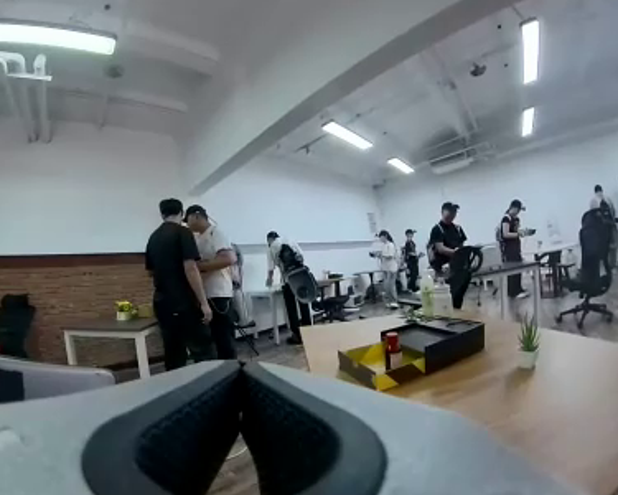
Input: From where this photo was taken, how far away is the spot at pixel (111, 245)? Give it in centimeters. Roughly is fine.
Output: 235 cm.
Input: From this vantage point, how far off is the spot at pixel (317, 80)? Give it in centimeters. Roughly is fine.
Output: I'd say 152 cm.
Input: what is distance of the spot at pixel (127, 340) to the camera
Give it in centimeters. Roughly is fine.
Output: The spot at pixel (127, 340) sits about 241 cm away.
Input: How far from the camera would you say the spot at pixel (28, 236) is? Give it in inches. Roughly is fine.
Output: Looks like 64 in.
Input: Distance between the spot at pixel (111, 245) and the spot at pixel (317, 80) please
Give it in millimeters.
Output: 2778 mm or so.
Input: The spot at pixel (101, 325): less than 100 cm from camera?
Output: No
